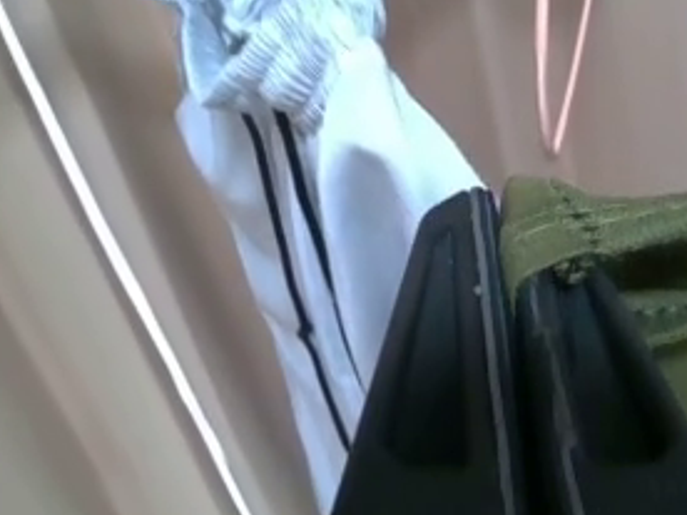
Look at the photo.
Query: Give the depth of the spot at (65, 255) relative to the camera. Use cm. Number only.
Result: 67.5
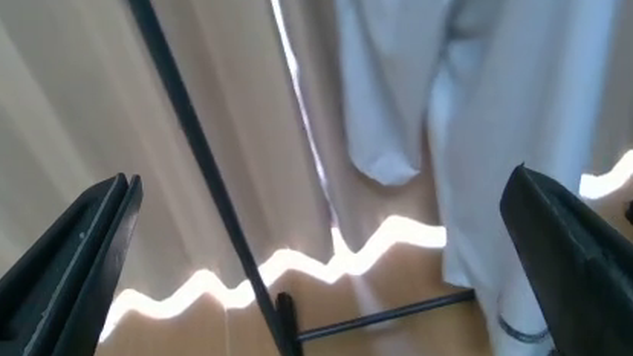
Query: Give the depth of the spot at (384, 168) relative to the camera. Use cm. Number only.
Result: 81.7
